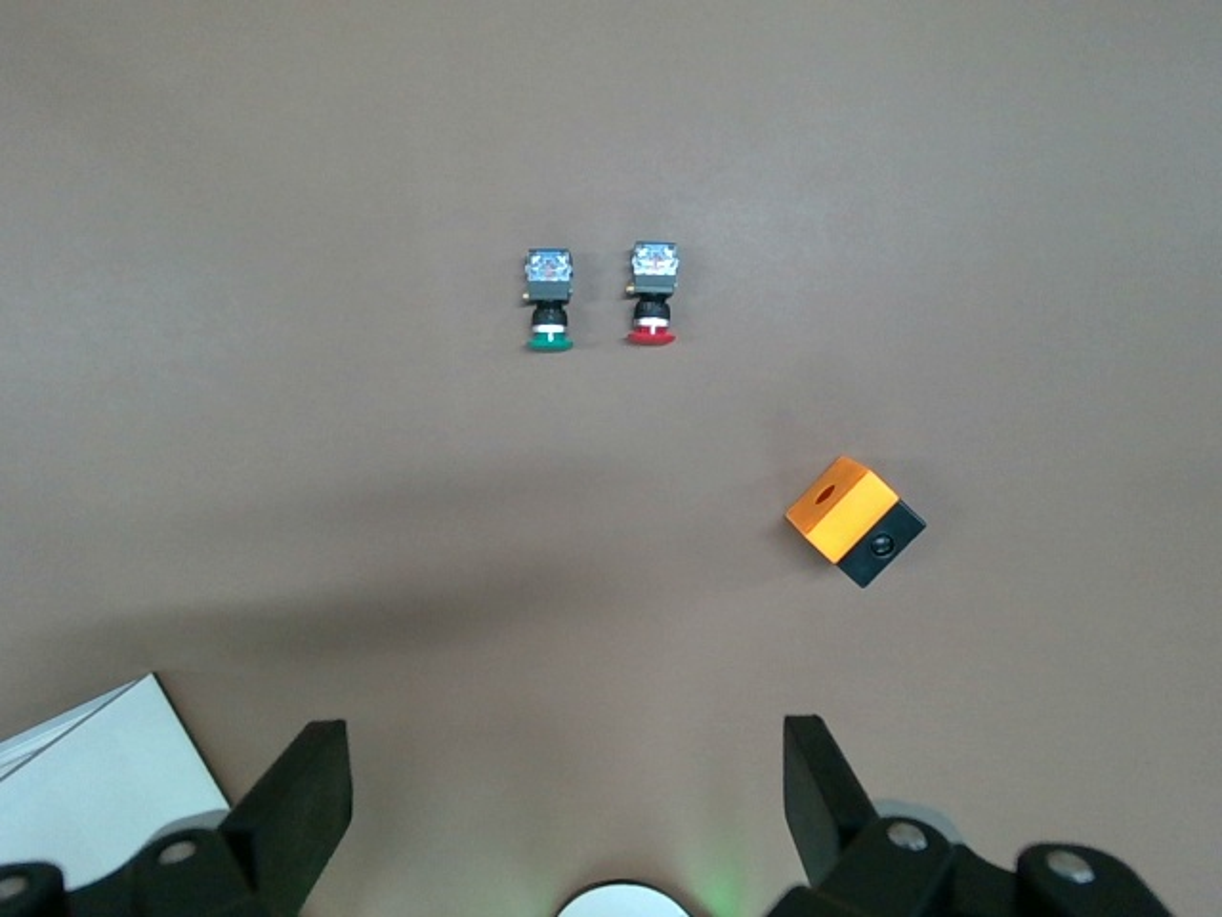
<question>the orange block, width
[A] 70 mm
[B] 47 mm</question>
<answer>A</answer>
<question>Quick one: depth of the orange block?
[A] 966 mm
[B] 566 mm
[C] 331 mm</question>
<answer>B</answer>
